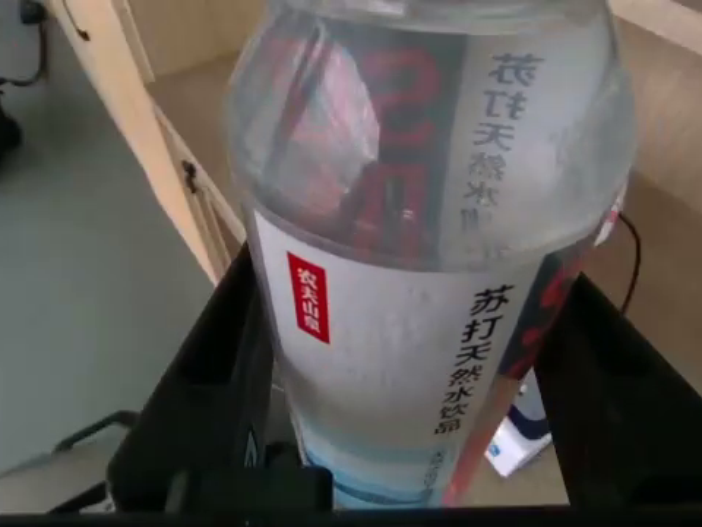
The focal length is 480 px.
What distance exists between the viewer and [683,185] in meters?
0.590

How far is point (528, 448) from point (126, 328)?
1.244 meters

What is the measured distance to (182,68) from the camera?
780mm

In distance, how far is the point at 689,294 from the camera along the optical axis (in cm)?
53.8

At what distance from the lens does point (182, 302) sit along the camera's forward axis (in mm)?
1407

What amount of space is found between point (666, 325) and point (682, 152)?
22.3 centimetres

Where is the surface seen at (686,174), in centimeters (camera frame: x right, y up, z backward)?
(41.6, 11.0, -58.2)

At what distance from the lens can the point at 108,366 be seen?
1.265 m

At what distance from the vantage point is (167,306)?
4.586 ft

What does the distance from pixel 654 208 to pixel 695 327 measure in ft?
0.560

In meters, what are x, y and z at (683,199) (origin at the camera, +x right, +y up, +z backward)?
(0.424, 0.081, -0.599)

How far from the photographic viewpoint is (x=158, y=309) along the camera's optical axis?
138.9cm

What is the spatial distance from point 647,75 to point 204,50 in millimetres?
649

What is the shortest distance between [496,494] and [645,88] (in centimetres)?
51.1

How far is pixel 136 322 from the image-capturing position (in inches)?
53.44

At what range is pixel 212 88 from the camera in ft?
2.705

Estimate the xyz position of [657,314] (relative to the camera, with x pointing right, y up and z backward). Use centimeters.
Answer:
(33.8, -5.6, -52.0)
